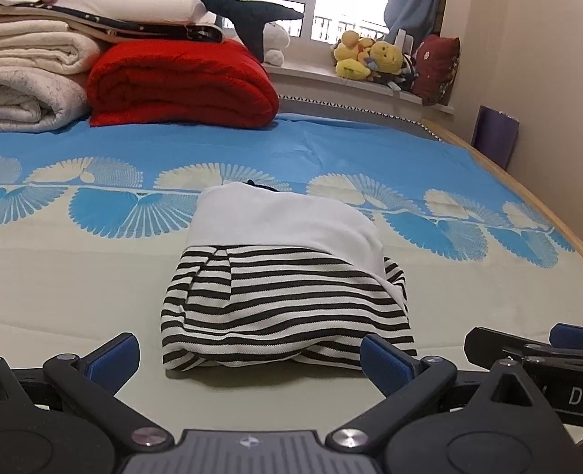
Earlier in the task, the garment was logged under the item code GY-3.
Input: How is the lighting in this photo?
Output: The scene is brightly lit, with daylight coming through the window at the back.
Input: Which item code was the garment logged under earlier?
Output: GY-3
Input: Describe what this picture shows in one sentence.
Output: A black-and-white striped garment lies folded on a blue and cream bed, with gripper parts in the foreground and bedding, soft toys and a window behind.
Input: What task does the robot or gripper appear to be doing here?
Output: It seems to be folding or handling a piece of clothing on a bed.
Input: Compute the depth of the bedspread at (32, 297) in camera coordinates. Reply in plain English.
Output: From where the picture was taken, the bedspread at (32, 297) is about 324 mm away.
